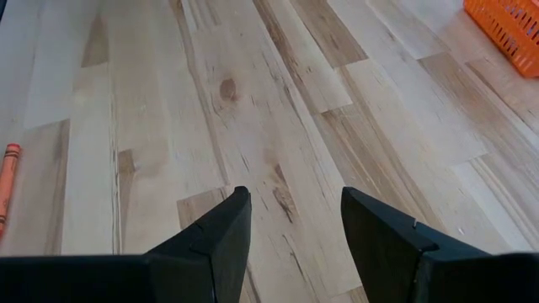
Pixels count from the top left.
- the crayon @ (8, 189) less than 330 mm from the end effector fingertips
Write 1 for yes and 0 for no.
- 1
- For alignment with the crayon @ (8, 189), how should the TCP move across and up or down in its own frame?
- left by 231 mm, then down by 52 mm
